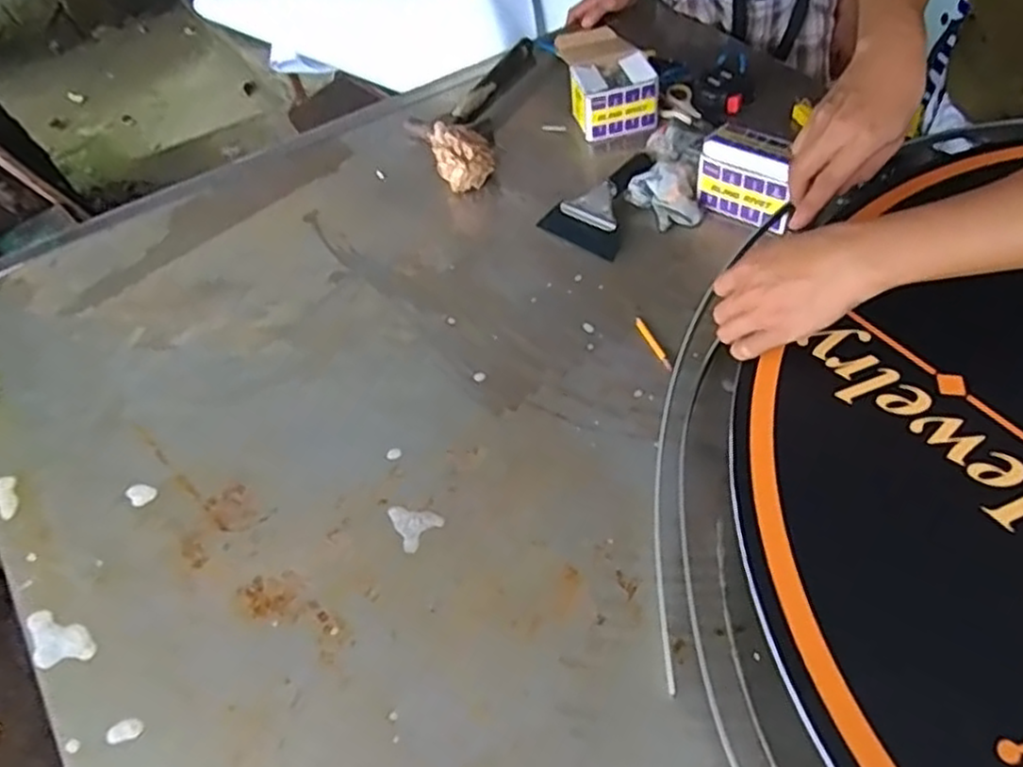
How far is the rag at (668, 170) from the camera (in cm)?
101.5
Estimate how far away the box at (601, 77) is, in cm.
112.6
